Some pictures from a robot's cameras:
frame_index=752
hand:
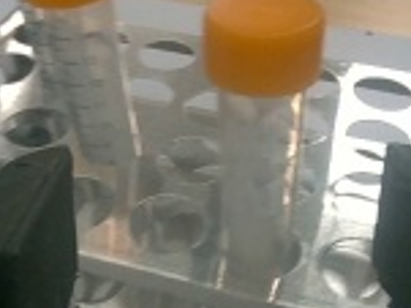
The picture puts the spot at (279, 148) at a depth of 11.3 centimetres.
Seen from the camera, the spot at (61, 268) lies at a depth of 9.1 centimetres.
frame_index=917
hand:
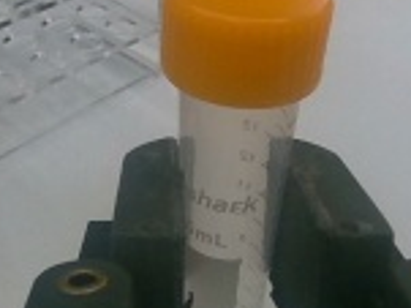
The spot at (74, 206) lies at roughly 26.2 centimetres from the camera.
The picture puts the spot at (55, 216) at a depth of 25.6 centimetres.
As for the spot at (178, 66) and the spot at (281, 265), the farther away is the spot at (281, 265).
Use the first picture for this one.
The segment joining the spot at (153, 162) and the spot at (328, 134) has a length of 5.0 centimetres.
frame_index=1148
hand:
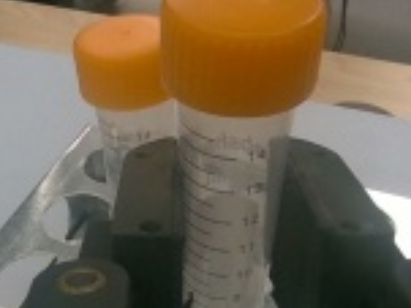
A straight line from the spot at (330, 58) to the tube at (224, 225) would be 35.0 centimetres long.
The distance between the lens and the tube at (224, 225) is 8.4 centimetres.
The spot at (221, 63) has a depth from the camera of 6.8 centimetres.
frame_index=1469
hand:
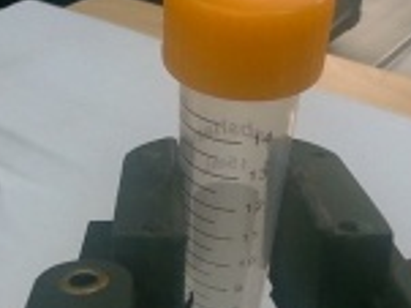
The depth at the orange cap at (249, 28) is 6.0 centimetres.
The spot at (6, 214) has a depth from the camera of 32.9 centimetres.
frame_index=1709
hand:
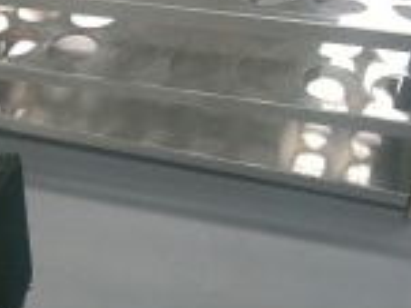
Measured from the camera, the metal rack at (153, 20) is 18.3 centimetres away.
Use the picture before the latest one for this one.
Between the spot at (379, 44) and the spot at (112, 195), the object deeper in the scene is the spot at (379, 44).
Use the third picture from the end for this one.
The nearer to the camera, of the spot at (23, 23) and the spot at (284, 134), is the spot at (284, 134).
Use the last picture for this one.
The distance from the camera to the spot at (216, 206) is 21.8 centimetres.
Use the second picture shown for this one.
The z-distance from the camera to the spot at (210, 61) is 6.2 centimetres.
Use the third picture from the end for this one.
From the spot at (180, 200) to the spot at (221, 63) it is 2.3 centimetres.
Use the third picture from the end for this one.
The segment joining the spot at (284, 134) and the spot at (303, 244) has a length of 1.6 centimetres.
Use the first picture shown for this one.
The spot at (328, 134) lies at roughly 16.9 centimetres from the camera.
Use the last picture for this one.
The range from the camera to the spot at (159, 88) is 20.2 centimetres.
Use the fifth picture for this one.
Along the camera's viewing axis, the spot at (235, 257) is 20.0 centimetres out.
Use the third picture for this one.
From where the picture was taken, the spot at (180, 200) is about 8.3 centimetres away.
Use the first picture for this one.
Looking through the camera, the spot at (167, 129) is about 16.9 centimetres away.
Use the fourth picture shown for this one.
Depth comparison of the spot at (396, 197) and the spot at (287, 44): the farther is the spot at (396, 197).
